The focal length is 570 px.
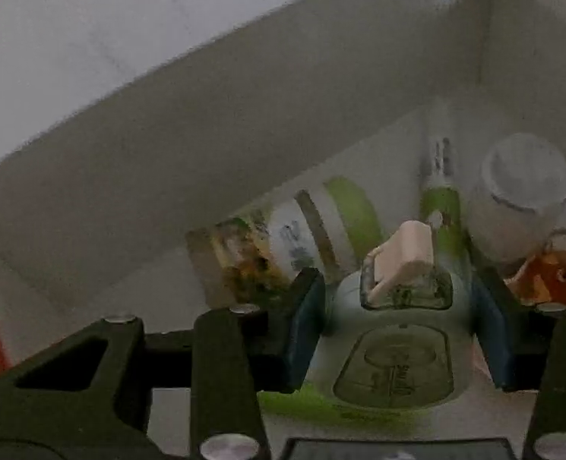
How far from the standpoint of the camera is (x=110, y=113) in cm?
20.4

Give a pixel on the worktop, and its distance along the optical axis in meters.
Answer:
(46, 4), 0.395 meters

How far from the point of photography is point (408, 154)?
0.290m

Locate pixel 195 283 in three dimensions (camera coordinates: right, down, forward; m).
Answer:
(-0.042, 0.026, 0.269)

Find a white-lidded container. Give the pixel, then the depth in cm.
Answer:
[525,182], 20.9 cm

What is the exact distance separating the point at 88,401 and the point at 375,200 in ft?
0.723

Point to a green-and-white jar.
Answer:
(289, 239)

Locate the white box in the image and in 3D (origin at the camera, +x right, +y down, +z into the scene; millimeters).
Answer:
(267, 34), at (-8, -77, 217)

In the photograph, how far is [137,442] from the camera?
66 millimetres

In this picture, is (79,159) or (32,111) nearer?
(79,159)

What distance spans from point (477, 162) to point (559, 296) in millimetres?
89

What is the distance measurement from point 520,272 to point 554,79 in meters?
0.099

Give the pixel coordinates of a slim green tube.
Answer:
[441, 186]

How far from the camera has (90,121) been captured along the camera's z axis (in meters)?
0.202

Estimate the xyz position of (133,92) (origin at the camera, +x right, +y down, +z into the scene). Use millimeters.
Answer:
(-57, -49, 203)

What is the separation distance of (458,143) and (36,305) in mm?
226

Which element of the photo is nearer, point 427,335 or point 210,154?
point 427,335

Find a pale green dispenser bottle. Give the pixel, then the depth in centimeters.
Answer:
[396, 345], 12.0 centimeters

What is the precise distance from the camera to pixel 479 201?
222 millimetres

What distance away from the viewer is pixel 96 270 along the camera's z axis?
26.1 centimetres

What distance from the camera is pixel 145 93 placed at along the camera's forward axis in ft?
0.680

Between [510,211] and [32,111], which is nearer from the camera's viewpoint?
[510,211]

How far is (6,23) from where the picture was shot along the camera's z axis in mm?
392
